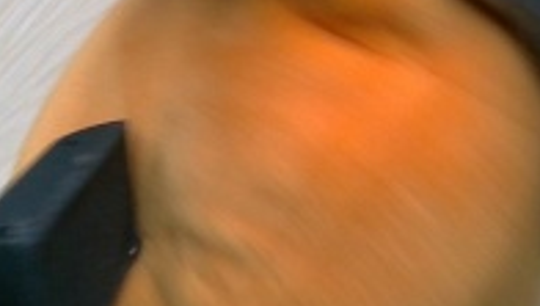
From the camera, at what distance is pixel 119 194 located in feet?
0.283

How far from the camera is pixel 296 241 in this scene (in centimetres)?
9.1

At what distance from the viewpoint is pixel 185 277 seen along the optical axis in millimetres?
90

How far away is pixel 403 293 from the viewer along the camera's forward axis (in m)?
0.092

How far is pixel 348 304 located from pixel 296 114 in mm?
31

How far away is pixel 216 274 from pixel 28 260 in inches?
1.41

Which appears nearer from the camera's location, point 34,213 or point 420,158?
point 34,213

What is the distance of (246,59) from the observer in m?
0.104

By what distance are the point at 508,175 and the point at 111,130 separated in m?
0.063

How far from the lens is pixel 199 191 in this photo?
0.320 ft

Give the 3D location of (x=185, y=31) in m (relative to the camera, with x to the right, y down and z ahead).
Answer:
(-0.016, -0.023, 0.113)

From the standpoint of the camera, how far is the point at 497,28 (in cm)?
9.8

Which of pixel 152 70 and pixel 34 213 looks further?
pixel 152 70

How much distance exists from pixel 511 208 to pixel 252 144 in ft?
0.142

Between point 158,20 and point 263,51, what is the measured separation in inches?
1.04

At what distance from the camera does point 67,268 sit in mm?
70

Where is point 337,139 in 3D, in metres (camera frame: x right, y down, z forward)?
(0.011, -0.002, 0.094)

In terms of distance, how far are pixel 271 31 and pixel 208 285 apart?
4.4 centimetres

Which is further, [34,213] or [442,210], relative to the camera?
[442,210]

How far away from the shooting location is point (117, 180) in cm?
8.5

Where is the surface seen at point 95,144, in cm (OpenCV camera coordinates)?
(-2.5, -0.1, 8.5)
